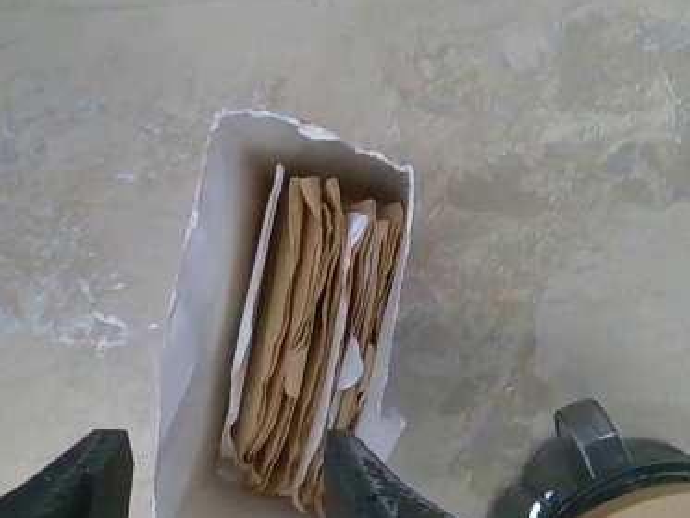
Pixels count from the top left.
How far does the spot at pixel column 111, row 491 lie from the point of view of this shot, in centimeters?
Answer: 11.8 cm
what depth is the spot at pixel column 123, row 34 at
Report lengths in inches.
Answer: 13.1 in
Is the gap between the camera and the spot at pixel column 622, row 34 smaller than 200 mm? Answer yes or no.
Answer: no
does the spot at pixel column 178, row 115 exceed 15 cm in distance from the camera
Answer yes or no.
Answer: yes
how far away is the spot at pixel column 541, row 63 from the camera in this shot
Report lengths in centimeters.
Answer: 32.8 cm
